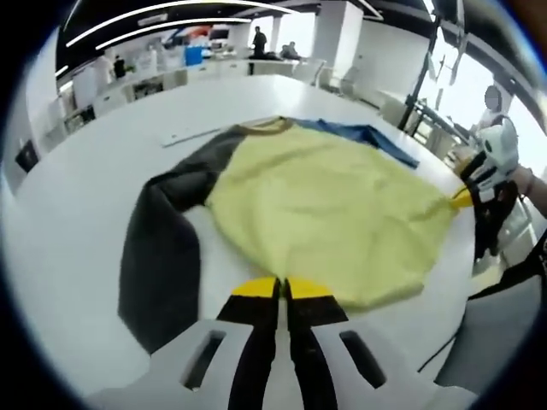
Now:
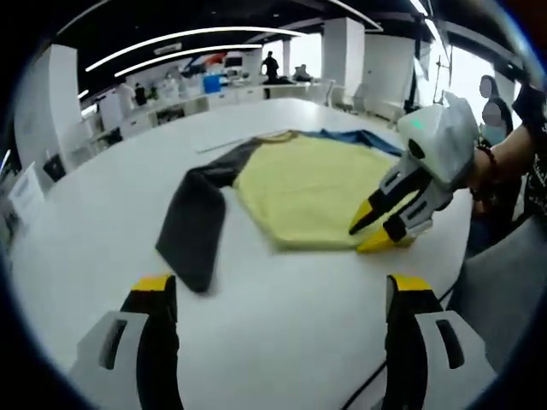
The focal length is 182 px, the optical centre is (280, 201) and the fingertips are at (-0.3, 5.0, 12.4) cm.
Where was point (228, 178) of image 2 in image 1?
[201, 192]
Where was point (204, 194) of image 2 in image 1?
[165, 224]
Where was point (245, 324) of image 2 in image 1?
out of view
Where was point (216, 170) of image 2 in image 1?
[185, 177]
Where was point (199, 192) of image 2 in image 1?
[158, 222]
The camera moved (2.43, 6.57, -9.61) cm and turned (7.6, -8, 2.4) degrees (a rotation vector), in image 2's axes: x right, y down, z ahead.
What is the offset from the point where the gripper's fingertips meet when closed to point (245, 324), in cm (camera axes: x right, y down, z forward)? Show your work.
In image 1: out of view, so can't triangulate
Depth by eye: about 14.3 cm
Right of the camera: about -3.3 cm
Down from the camera: about 11.7 cm
From the fingertips = (right, down, depth) - fingertips = (-3.3, 11.7, 14.3) - (-0.3, 5.0, 12.4) = (-3.0, 6.7, 1.9) cm
If I closed now, would that point be between the fingertips? no
